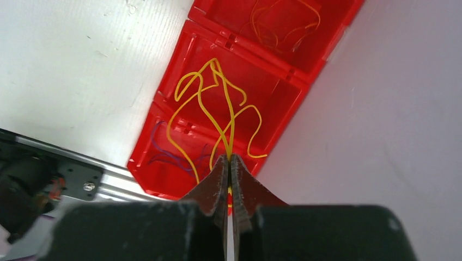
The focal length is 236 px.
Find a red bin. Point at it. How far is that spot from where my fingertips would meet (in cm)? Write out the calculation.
Where the fingertips would meet: at (229, 160), depth ~ 14.9 cm
Red bin: at (244, 51), depth ~ 28.2 cm
Ahead = object depth - fingertip depth = 28.2 - 14.9 = 13.3 cm
Right of the fingertips ~ 1.7 cm
Down from the fingertips ~ -11.5 cm
Total distance = sqrt(ahead**2 + right**2 + down**2) = sqrt(13.3**2 + 1.7**2 + (-11.5)**2) = 17.7 cm
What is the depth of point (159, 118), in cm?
32.5
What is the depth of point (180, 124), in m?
0.306
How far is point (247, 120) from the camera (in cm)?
39.9
